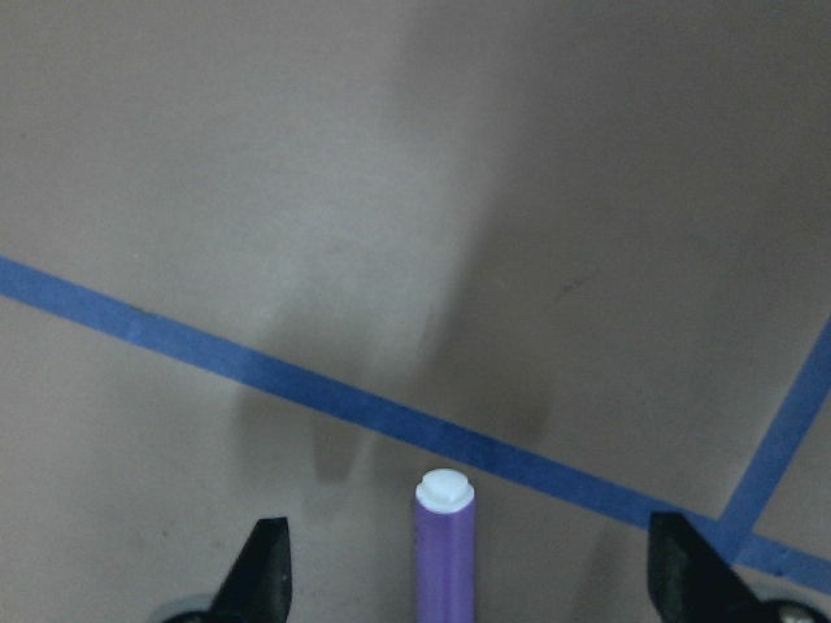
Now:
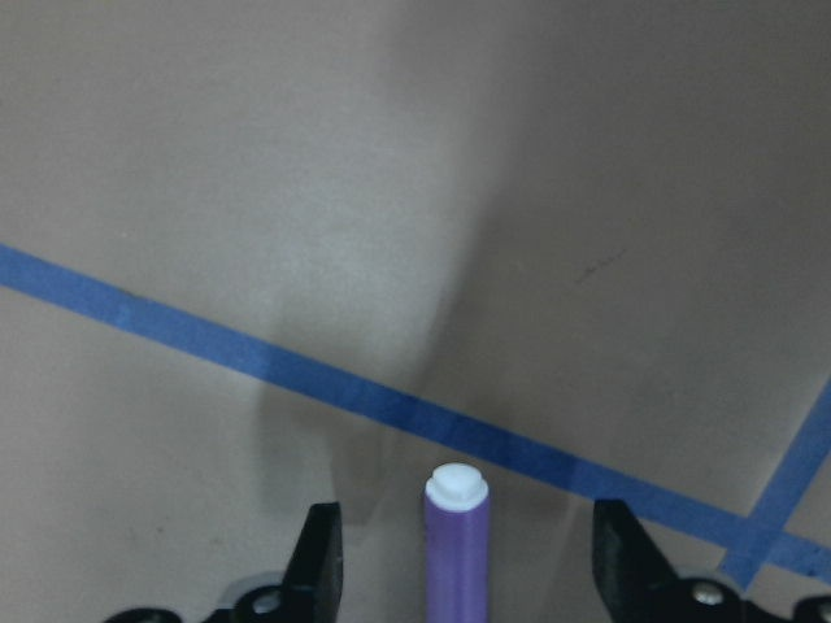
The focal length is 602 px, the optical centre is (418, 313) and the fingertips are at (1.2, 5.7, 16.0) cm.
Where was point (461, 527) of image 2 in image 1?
[449, 529]
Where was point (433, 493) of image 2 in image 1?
[422, 497]
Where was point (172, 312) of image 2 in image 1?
[179, 327]
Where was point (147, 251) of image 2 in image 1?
[157, 270]
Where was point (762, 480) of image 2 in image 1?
[731, 485]
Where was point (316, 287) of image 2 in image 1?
[314, 304]
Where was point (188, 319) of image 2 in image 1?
[195, 334]
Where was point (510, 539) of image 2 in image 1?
[493, 540]
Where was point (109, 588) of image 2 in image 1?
[116, 590]
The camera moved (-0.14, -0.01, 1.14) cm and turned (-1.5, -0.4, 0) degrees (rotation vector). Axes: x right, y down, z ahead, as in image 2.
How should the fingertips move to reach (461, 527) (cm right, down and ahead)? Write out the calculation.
Same point in image 1: (449, 529)
Lens distortion: small
Without the rotation = (449, 529) rotated by (1.5, 0.4, 0) degrees = (453, 511)
Parallax in y = 511 - 527 = -16 px
Pixels from centre = 511 - 313 = 198 px
Depth = (focal length × move down - pixels from centre × move ahead) / parallax = (602 × (-0.01) - 198 × 1.14) / (-16) = (-6.02 - 225.72) / (-16) = -231.74 / (-16) = 14.5 cm
Right of the camera = (x - centre x) × depth / focal length = (461 - 418) × 14.5 / 602 = 1.0 cm
Down from the camera = (y - centre y) × depth / focal length = (527 - 313) × 14.5 / 602 = 5.2 cm
Offset = (right, down, depth) - fingertips = (1.0, 5.2, 14.5) - (1.2, 5.7, 16.0) = (-0.2, -0.5, -1.5) cm
Between the fingers? yes
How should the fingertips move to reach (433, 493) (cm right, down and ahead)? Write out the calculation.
Same point in image 1: (422, 497)
Lens distortion: small
Without the rotation = (422, 497) rotated by (1.5, 0.4, 0) degrees = (426, 480)
Parallax in y = 480 - 493 = -13 px
Pixels from centre = 480 - 313 = 167 px
Depth = (focal length × move down - pixels from centre × move ahead) / parallax = (602 × (-0.01) - 167 × 1.14) / (-13) = (-6.02 - 190.38) / (-13) = -196.4 / (-13) = 15.1 cm
Right of the camera = (x - centre x) × depth / focal length = (433 - 418) × 15.1 / 602 = 0.4 cm
Down from the camera = (y - centre y) × depth / focal length = (493 - 313) × 15.1 / 602 = 4.5 cm
Offset = (right, down, depth) - fingertips = (0.4, 4.5, 15.1) - (1.2, 5.7, 16.0) = (-0.8, -1.2, -0.9) cm
Between the fingers? maybe
